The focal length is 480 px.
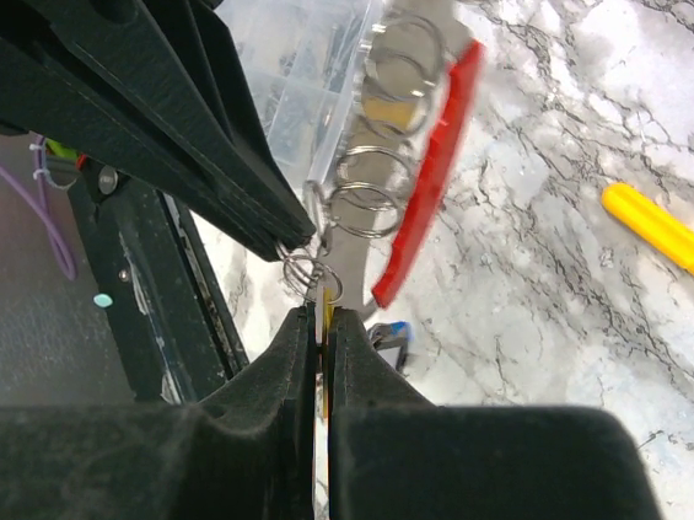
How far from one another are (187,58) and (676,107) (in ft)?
0.835

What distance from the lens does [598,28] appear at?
273 mm

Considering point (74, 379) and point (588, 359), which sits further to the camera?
point (74, 379)

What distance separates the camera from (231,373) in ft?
1.397

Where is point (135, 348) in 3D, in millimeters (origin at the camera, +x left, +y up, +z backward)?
(210, -88, -478)

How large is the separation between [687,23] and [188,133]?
0.275m

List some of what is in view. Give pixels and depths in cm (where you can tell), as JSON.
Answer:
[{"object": "blue-tagged key", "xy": [388, 333], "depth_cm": 32.9}, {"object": "red band", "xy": [436, 167]}, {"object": "yellow-tagged key", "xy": [327, 305], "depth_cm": 14.0}]

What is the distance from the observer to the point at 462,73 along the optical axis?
5.54 inches

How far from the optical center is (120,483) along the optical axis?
31 mm

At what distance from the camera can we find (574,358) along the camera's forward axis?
0.916ft

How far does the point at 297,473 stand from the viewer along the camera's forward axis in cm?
8.5

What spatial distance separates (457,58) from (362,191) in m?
0.048

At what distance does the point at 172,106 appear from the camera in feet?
0.371

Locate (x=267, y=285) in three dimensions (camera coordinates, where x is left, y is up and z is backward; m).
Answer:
(0.065, -0.021, -0.396)

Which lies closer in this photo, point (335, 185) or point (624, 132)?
point (335, 185)

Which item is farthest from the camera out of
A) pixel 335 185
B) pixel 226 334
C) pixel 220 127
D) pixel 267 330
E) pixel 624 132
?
pixel 226 334

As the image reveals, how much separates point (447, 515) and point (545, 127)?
0.298 metres

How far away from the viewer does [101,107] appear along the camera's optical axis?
110mm
